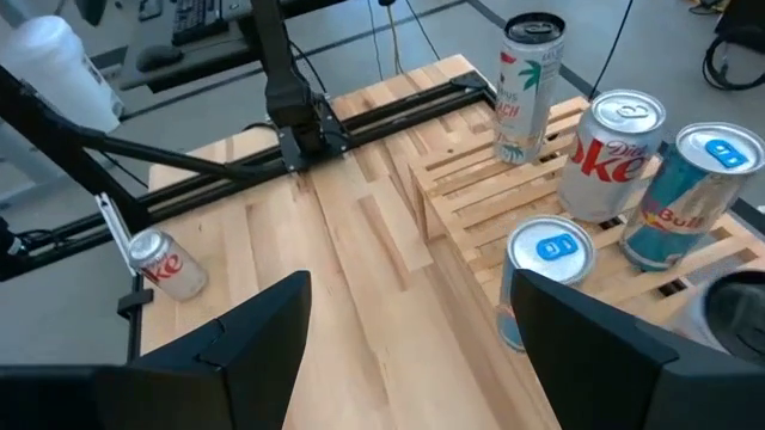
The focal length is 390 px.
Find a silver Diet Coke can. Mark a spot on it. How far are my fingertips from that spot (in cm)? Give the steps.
Where the fingertips would meet: pixel (417, 284), depth: about 10.9 cm
Silver Diet Coke can: pixel (158, 257), depth: about 55.0 cm
Forward = object depth - fingertip depth = 55.0 - 10.9 = 44.1 cm
Right of the fingertips: about -32.6 cm
Down from the fingertips: about 3.7 cm
Distance = sqrt(forward^2 + right^2 + down^2) = sqrt(44.1^2 + (-32.6)^2 + 3.7^2) = 55.0 cm
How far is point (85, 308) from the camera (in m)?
1.68
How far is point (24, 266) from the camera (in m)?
0.72
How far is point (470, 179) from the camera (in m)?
0.46
